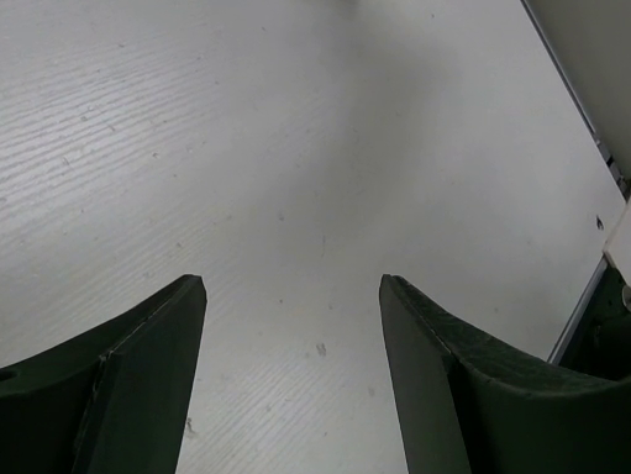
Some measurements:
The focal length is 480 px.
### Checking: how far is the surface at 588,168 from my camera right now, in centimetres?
Approximately 55.7cm.

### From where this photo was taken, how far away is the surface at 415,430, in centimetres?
About 10.2cm.

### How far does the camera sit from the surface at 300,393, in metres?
It's about 0.279m away.

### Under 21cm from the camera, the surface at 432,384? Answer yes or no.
yes

